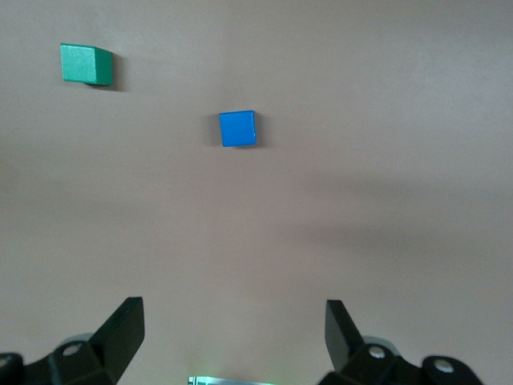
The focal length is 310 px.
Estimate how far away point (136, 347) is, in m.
0.143
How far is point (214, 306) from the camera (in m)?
0.598
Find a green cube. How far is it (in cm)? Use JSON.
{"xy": [85, 62], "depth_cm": 43.1}
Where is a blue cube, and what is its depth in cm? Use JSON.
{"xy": [238, 128], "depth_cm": 45.9}
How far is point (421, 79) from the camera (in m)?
0.479
